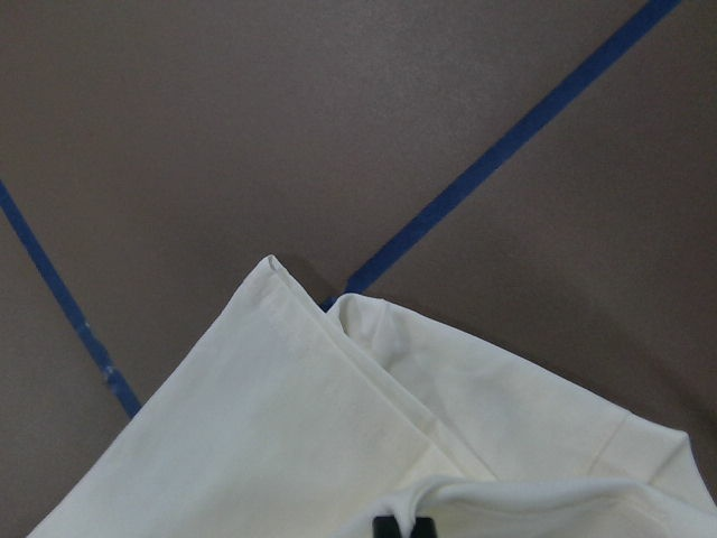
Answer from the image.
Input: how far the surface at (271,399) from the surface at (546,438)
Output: Around 12.8 cm.
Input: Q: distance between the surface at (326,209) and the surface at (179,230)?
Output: Around 8.9 cm.
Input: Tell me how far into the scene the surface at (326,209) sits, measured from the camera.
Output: Around 26.7 cm.
